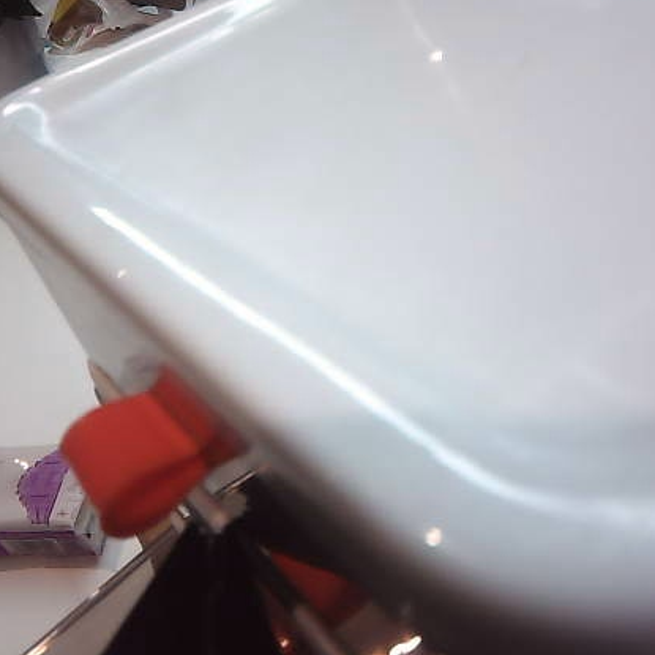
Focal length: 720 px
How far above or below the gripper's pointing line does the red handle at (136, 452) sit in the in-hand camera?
0.019 m up.

